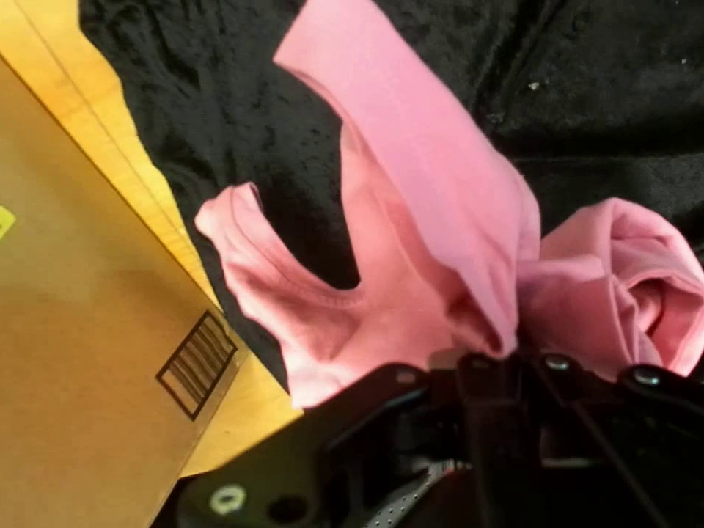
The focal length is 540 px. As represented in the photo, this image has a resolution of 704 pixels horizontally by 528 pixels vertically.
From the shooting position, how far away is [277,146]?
0.334 metres

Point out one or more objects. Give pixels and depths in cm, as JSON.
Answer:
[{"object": "pink cloth", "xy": [425, 220], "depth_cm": 13.5}]

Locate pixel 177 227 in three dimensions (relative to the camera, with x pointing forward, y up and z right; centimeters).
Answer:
(38.0, 2.5, -11.9)

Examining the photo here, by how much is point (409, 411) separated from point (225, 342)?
0.978 ft

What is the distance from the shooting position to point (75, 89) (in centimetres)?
34.5

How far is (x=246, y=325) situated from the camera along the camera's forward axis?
0.399 metres

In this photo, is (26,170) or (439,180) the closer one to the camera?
(439,180)

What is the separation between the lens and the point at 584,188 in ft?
1.011

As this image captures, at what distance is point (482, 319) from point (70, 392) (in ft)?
0.744

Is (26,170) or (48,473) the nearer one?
(48,473)

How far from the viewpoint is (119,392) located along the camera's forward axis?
0.302 m

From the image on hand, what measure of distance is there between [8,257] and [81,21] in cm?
13.7

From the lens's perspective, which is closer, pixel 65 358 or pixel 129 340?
pixel 65 358

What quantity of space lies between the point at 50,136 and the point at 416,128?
0.290 metres

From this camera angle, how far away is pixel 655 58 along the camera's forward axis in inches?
10.63

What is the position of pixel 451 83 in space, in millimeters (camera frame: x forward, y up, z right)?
(298, 101, 56)

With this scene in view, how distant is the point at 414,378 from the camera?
0.122 meters

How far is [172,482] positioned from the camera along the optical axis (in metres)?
0.307
